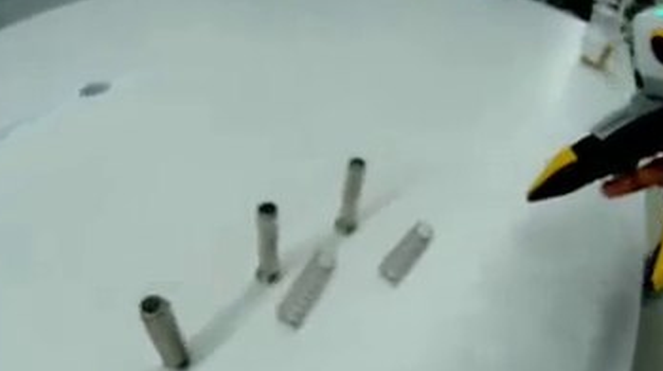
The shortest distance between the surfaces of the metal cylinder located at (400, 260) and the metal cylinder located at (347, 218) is 33 millimetres.
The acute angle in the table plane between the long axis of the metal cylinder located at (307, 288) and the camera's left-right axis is 68°.
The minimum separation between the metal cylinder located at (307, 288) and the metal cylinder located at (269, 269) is 10 millimetres.
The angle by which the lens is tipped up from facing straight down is 51°.
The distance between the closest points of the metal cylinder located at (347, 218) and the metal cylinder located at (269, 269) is 56 millimetres.
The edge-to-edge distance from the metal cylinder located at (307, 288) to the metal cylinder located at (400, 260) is 29 millimetres.
